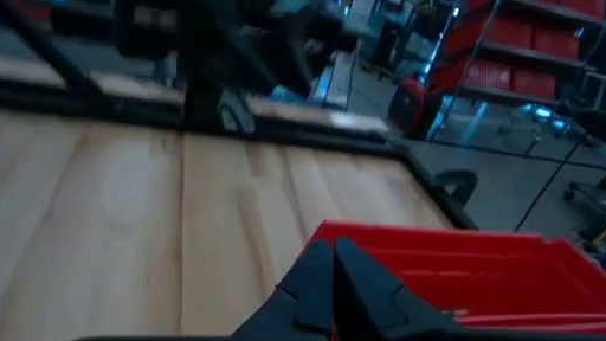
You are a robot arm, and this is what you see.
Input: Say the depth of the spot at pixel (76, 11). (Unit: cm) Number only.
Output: 72.9
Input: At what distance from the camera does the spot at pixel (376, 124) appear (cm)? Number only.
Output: 81.3
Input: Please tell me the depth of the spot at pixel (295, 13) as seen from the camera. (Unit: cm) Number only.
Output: 30.6
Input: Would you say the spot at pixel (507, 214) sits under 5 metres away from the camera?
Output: Yep.
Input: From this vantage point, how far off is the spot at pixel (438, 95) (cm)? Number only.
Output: 341.6
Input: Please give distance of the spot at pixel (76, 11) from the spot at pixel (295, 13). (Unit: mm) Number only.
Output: 632
